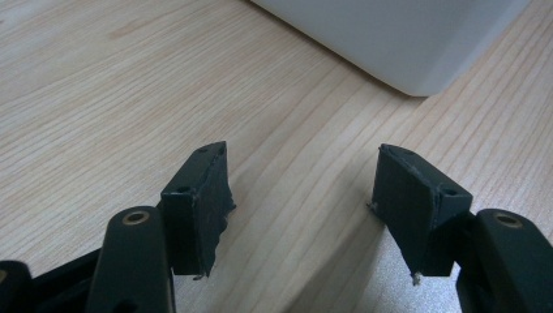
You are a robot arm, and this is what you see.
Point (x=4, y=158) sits 11.4 cm from the camera.
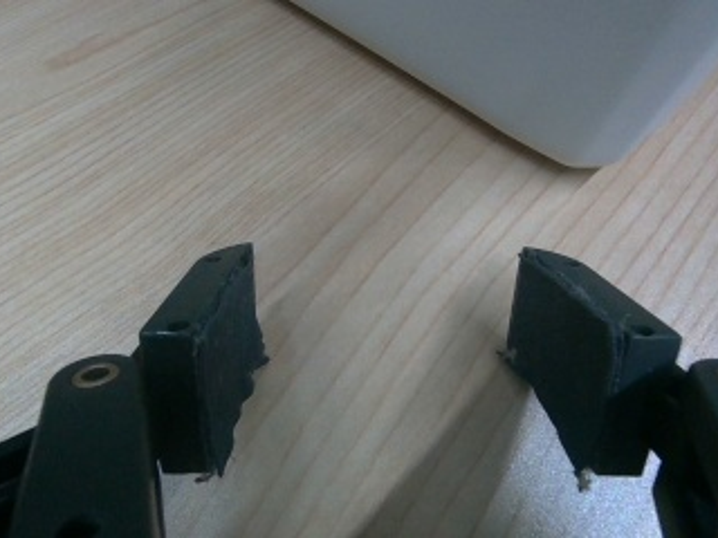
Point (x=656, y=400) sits 6.9 cm from the camera.
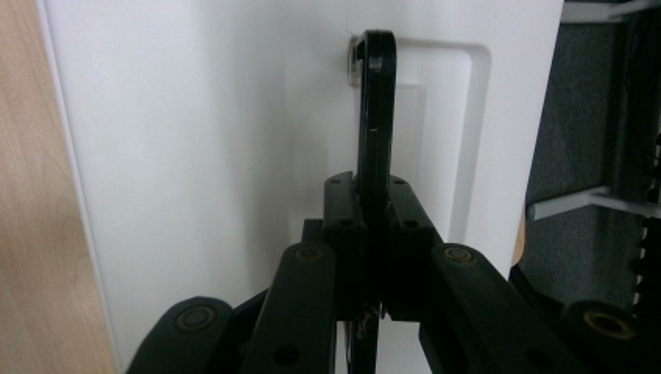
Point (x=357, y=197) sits 9.2 cm from the camera.
